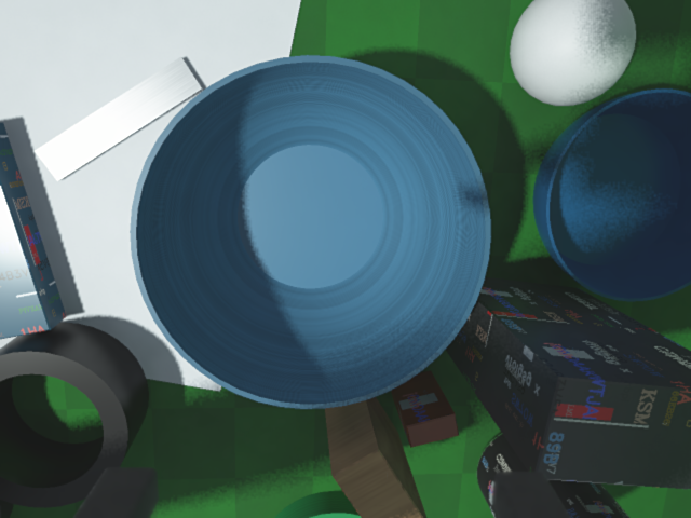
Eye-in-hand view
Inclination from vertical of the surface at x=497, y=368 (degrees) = 0
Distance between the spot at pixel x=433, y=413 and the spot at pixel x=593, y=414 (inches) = 5.0
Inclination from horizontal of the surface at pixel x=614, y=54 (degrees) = 23
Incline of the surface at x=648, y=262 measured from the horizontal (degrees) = 69
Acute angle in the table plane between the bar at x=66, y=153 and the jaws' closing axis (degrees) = 33
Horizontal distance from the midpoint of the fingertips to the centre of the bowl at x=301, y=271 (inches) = 0.3
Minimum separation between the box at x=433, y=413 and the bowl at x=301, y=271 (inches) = 1.8
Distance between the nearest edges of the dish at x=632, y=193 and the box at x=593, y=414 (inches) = 0.2
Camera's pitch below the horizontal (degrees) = 75
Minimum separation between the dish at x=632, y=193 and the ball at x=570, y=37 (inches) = 0.2
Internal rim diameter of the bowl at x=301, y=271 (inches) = 6.8
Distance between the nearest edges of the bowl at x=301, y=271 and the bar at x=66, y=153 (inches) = 1.6
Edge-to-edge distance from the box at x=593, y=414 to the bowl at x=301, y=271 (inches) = 0.5
